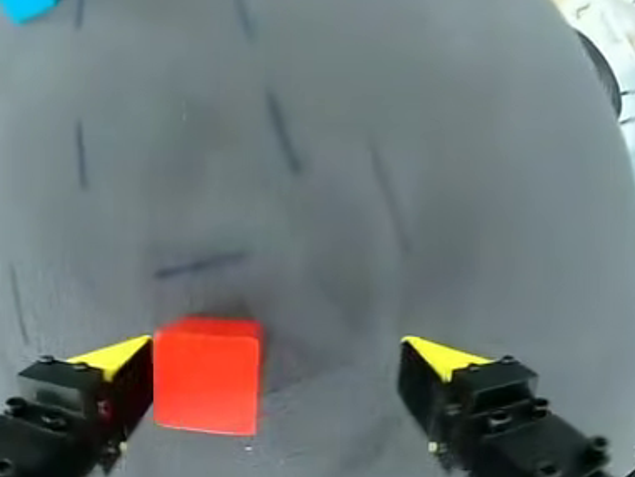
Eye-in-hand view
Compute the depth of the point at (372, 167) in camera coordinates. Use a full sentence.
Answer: From the viewpoint of this photo, the point at (372, 167) is 13.2 centimetres away.
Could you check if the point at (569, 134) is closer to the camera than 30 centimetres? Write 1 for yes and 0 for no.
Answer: 1
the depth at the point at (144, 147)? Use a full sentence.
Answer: The estimated depth of the point at (144, 147) from the camera is 12.3 centimetres.
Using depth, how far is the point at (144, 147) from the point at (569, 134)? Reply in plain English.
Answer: Straight-line distance, the point at (144, 147) to the point at (569, 134): 20.7 centimetres.
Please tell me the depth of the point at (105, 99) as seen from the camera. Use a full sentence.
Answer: The camera depth at the point at (105, 99) is 12.2 centimetres.
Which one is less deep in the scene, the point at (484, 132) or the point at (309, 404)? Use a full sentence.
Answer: The nearer to the camera, of the point at (484, 132) and the point at (309, 404), is the point at (309, 404).
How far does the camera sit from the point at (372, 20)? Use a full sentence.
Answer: The estimated depth of the point at (372, 20) from the camera is 14.1 centimetres.
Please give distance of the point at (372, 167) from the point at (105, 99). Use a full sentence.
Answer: The point at (105, 99) lies at a distance from the point at (372, 167) of about 11.6 centimetres.
